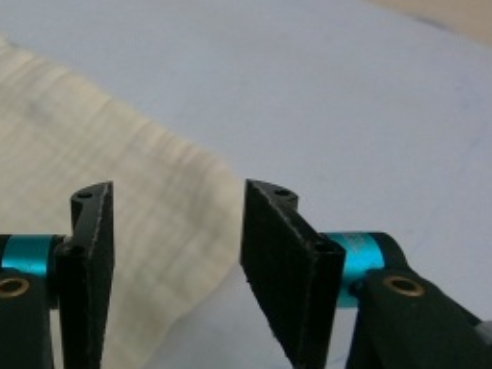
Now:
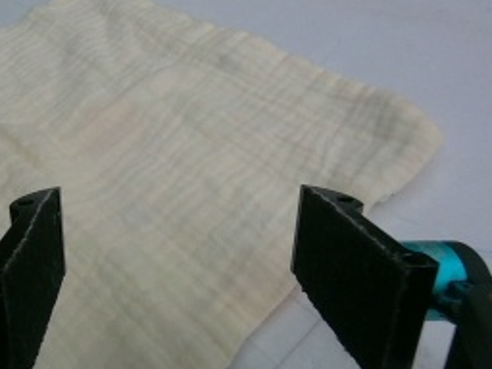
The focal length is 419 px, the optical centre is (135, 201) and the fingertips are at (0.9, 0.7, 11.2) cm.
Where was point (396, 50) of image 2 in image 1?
[226, 96]
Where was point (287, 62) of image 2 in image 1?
[107, 110]
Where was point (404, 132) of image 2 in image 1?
[215, 221]
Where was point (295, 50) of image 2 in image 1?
[118, 92]
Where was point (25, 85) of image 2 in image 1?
out of view
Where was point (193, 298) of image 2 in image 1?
out of view
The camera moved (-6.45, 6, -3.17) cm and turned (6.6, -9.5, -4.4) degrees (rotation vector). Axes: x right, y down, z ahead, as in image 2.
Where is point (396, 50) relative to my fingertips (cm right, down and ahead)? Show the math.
In image 1: (226, 96)
Lens distortion: small
With the camera's turn undone = (226, 96) rotated by (-6.6, 9.5, 4.4) degrees = (306, 152)
Shift in y = 152 - 50 = 102 px
Pixels from centre = 152 - 201 = -49 px
Depth = (focal length · move down - pixels from centre · move ahead) / shift = (419 · 6 - (-49) · (-3.17)) / 102 = (2514 - 155.33) / 102 = 2358.67 / 102 = 23.1 cm
Right of the camera = (x - centre x) · depth / focal length = (396 - 135) · 23.1 / 419 = 14.4 cm
Down from the camera = (y - centre y) · depth / focal length = (50 - 201) · 23.1 / 419 = -8.3 cm
Offset = (right, down, depth) - fingertips = (14.4, -8.3, 23.1) - (0.9, 0.7, 11.2) = (13.5, -9.0, 11.9) cm
Is that point where the fingertips would close? no
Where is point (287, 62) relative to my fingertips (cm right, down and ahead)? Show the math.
In image 1: (107, 110)
Lens distortion: small
With the camera's turn undone = (107, 110) rotated by (-6.6, 9.5, 4.4) degrees = (182, 160)
Shift in x = 182 - 287 = -105 px
Pixels from centre = 182 - 135 = 47 px
Depth = (focal length · move right - pixels from centre · move ahead) / shift = (419 · (-6.45) - 47 · (-3.17)) / (-105) = (-2702.55 - (-148.99)) / (-105) = -2553.56 / (-105) = 24.3 cm
Right of the camera = (x - centre x) · depth / focal length = (287 - 135) · 24.3 / 419 = 8.8 cm
Down from the camera = (y - centre y) · depth / focal length = (62 - 201) · 24.3 / 419 = -8.1 cm
Offset = (right, down, depth) - fingertips = (8.8, -8.1, 24.3) - (0.9, 0.7, 11.2) = (7.9, -8.8, 13.1) cm
Is that point where the fingertips would close? no
